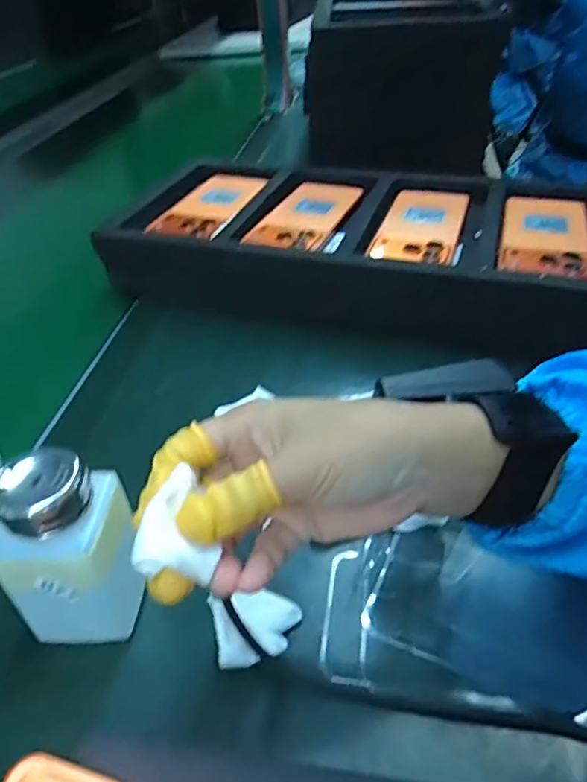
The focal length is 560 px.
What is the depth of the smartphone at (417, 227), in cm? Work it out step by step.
Opposite edges: (365, 255), (468, 196)
True size across the line of sight ≈ 11.6 cm
Apparent size = √((468 − 365)² + (255 − 196)²) = 119 px
Depth = focal length × true size ÷ apparent size = 560 × 11.6 ÷ 119 = 54.6 cm
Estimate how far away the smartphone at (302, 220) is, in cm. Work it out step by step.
Opposite edges: (240, 242), (363, 191)
True size across the line of sight ≈ 13.5 cm
Apparent size = √((363 − 240)² + (242 − 191)²) = 133 px
Depth = focal length × true size ÷ apparent size = 560 × 13.5 ÷ 133 = 56.8 cm
